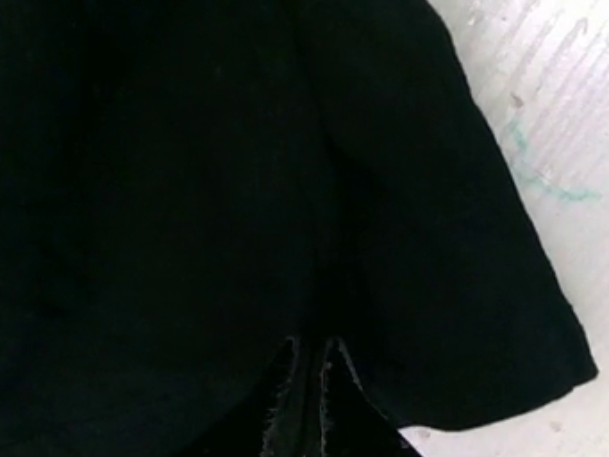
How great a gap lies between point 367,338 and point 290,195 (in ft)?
0.114

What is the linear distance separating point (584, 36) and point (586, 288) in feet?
0.182

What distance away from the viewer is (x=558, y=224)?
14.6cm

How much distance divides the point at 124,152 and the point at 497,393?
0.091m

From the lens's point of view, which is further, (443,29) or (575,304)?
(575,304)

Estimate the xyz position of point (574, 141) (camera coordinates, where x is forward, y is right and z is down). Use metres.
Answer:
(0.139, 0.055, -0.018)

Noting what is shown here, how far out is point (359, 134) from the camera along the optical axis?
0.442ft

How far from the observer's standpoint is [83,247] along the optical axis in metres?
0.148

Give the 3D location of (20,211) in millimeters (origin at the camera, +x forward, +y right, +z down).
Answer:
(141, -55, -3)

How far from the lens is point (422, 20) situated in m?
0.128

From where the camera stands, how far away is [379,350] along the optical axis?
0.148 metres

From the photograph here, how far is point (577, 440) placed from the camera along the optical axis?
6.62 inches

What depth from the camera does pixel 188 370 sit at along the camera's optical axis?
0.514 feet

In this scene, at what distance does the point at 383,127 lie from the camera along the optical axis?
13.3 centimetres

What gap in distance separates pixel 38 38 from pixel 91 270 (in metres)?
0.048

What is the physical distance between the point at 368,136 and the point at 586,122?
0.147 feet

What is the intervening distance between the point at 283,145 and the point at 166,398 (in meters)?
0.066

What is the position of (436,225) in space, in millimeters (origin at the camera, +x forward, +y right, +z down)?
(137, 26, -1)

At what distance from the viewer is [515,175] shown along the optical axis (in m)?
0.143

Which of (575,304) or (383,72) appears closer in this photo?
(383,72)
